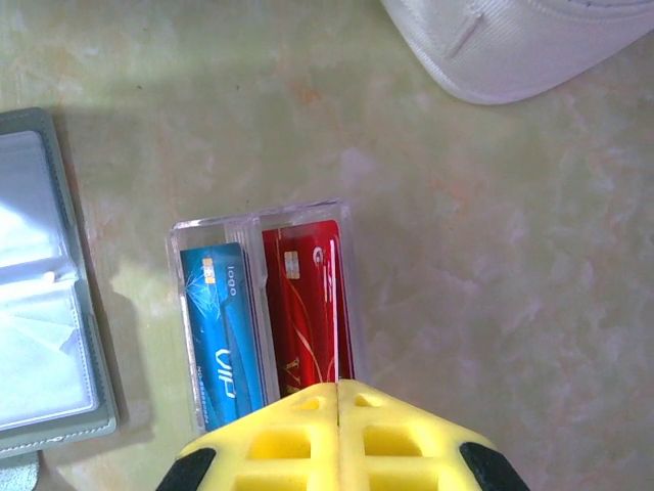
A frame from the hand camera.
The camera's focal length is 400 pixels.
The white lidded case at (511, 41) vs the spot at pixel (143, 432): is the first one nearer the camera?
yes
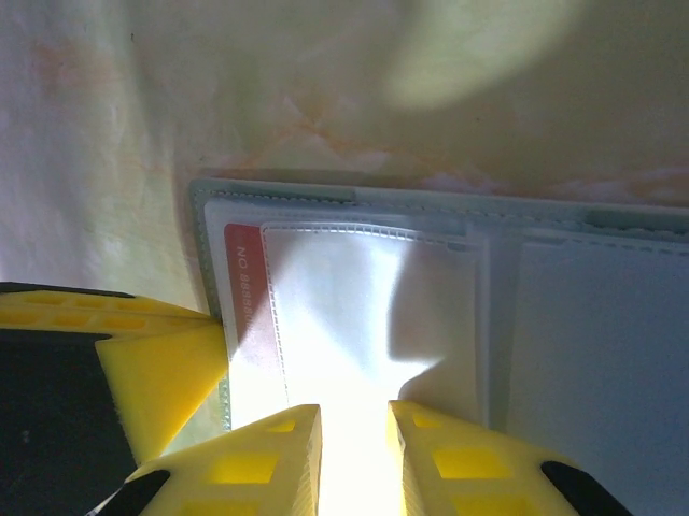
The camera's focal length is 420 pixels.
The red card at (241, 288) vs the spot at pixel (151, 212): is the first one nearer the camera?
yes
